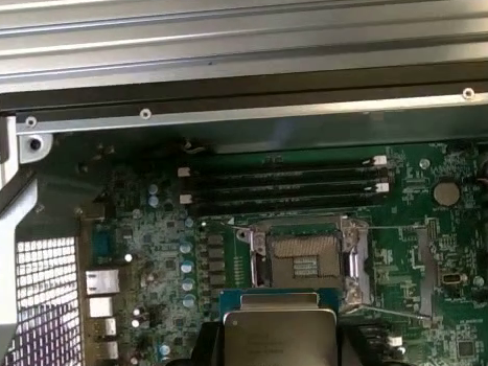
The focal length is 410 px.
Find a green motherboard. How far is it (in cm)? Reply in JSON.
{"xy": [200, 219], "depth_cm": 32.9}
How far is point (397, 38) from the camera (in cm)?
35.4
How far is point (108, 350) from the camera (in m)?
0.311
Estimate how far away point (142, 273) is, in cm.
32.8
